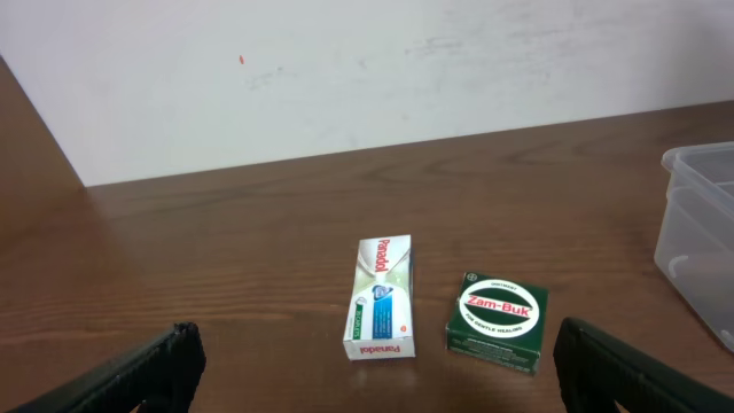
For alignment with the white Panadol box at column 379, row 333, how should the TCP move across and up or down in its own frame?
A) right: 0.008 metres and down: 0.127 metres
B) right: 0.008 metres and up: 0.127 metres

A) right: 0.008 metres and down: 0.127 metres

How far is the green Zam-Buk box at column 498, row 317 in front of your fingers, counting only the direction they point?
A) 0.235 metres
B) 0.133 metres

B) 0.133 metres

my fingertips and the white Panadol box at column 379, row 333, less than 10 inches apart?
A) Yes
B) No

A) Yes

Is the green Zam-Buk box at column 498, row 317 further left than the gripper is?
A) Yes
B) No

B) No

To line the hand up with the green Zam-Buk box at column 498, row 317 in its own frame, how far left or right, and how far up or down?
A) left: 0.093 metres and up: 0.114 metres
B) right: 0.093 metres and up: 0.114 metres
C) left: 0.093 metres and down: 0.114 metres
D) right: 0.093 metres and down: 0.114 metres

D) right: 0.093 metres and down: 0.114 metres

